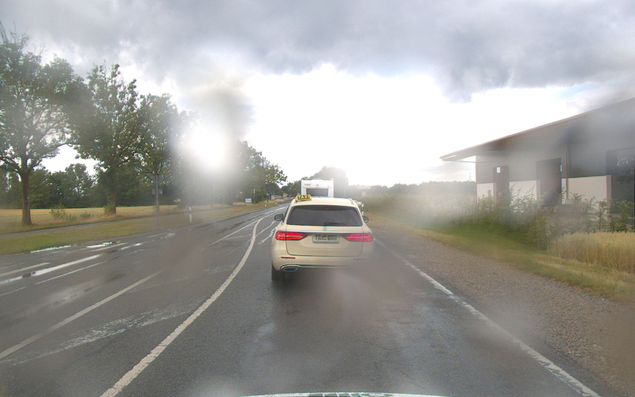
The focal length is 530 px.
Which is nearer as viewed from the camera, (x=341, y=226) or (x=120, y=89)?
(x=341, y=226)

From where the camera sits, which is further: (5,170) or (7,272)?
(5,170)

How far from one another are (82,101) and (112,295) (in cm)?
2620

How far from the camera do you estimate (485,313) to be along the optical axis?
7.04 m

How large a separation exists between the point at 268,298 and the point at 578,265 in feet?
28.4

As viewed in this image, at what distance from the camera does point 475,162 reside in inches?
3117

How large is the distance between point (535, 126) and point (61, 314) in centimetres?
4516

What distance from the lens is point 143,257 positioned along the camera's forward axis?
1400 cm

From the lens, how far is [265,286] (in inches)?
351

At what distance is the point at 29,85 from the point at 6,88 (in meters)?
1.36

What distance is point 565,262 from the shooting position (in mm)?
13536

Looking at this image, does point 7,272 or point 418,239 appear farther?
point 418,239

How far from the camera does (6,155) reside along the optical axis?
1343 inches

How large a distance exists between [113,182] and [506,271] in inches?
1638

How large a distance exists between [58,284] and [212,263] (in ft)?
11.2

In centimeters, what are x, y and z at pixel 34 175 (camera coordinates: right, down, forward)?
(-2072, -135, 3836)

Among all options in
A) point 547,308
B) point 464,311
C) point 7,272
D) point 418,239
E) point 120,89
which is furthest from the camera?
point 120,89

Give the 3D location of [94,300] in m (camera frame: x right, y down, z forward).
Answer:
(-3.46, 1.52, 8.09)

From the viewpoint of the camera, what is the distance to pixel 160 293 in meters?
8.34

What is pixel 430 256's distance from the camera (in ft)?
46.2

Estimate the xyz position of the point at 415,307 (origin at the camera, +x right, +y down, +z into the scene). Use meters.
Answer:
(1.33, 1.52, 7.59)

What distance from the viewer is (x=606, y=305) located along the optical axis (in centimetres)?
810

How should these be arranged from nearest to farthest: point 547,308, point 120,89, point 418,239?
point 547,308 → point 418,239 → point 120,89
